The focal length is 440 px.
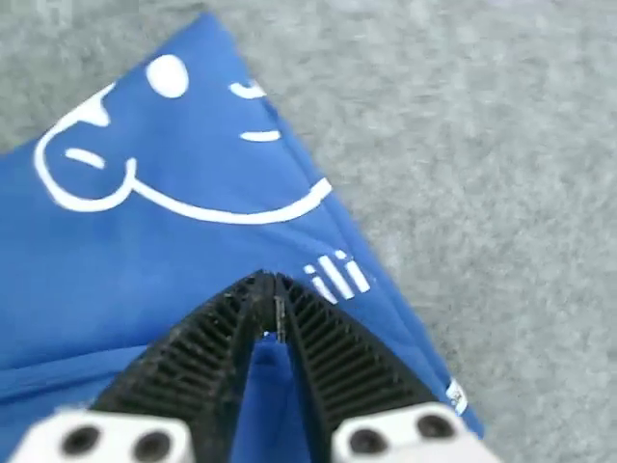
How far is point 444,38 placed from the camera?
163mm

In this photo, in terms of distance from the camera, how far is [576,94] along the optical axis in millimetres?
172

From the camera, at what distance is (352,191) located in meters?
0.164

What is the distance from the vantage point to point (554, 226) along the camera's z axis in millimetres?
177

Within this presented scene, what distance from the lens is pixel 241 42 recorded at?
0.501ft

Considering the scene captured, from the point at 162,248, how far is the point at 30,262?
0.141 ft

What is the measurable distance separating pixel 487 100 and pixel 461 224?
4.8 cm

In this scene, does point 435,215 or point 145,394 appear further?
point 435,215

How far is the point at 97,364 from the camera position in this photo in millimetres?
142

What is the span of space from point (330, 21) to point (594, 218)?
0.131 meters

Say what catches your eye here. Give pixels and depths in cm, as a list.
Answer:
- blue shirt (146, 251): 14.9 cm

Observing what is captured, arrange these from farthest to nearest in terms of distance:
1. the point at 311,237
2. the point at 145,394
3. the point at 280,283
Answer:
the point at 311,237, the point at 280,283, the point at 145,394

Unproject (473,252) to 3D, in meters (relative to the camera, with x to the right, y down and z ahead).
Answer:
(0.068, 0.010, 0.173)

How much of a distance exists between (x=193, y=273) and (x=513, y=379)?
13.7cm

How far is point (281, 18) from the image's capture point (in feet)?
0.506

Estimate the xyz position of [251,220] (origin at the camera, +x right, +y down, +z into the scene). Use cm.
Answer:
(-1.8, -0.2, 15.5)

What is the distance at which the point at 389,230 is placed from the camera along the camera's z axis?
0.550ft

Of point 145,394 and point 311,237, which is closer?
point 145,394
